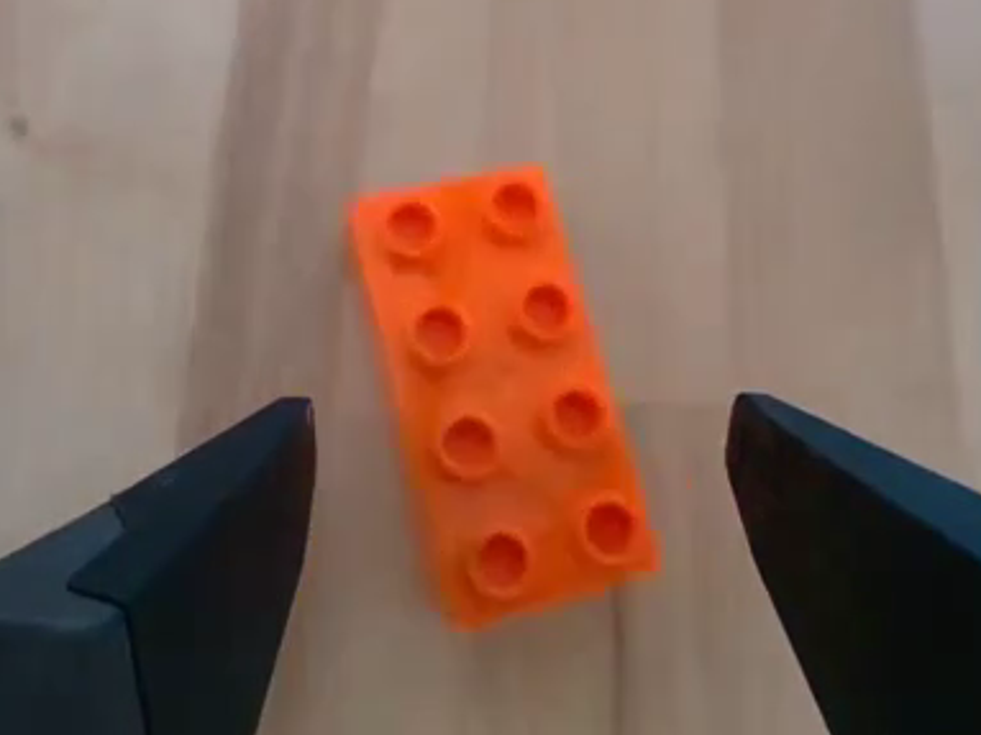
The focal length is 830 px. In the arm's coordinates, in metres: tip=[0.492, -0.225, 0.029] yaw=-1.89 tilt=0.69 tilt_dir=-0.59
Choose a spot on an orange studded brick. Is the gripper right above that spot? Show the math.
Orange studded brick: pixel (503, 398)
Spot straight below the gripper: (520, 449)
Error right in the picture ≈ -0.001 m
Error up in the picture ≈ 0.007 m
Picture right, in the arm's axes = (cos(yaw), sin(yaw)) = (cos(-1.89), sin(-1.89)) = (-0.314, -0.949)
Picture up, in the arm's axes = (-sin(yaw), cos(yaw)) = (0.949, -0.314)
Move = error right · picture right + error up · picture up = -0.001 · (-0.314, -0.949) + 0.007 · (0.949, -0.314) = (0.007, -0.001) m
Target = tip + move = (0.492, -0.225) + (0.007, -0.001) = (0.499, -0.226) m
Distance to move = √(0.007² + (-0.001)²) = 0.007 m
Lined up (within 0.02 m)? 0.007 < 0.02, so yes
